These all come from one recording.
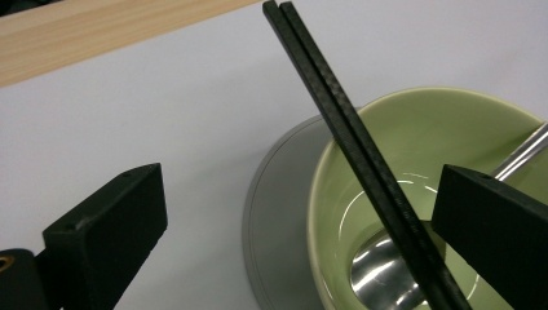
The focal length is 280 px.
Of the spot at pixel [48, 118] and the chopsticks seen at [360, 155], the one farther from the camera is the spot at pixel [48, 118].
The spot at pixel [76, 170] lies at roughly 17.1 cm from the camera.
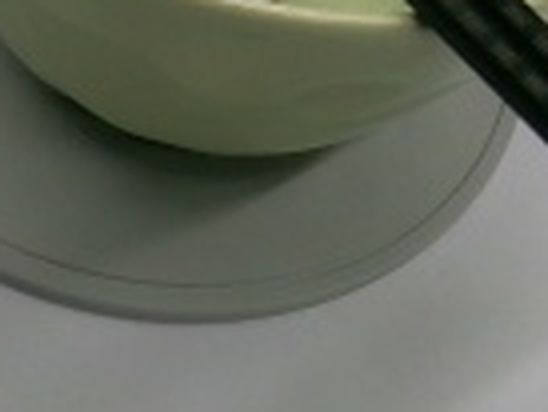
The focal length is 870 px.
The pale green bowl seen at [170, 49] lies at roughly 12.1 cm from the camera.
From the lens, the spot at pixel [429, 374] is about 17.2 cm away.
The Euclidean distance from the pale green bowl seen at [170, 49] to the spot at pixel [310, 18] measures 2.0 cm.
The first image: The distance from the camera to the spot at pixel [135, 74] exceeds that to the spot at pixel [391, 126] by 6.7 cm.
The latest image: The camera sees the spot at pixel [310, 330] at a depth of 16.9 cm.
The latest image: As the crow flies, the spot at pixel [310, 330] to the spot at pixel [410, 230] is 2.9 cm.
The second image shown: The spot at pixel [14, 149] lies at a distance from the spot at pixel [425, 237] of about 8.2 cm.
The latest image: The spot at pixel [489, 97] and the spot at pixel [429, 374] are 6.4 cm apart.
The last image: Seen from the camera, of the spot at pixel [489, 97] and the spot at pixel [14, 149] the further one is the spot at pixel [489, 97].
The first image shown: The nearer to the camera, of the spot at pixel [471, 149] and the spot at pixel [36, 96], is the spot at pixel [471, 149].
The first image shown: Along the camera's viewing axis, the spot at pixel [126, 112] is 18.7 cm out.
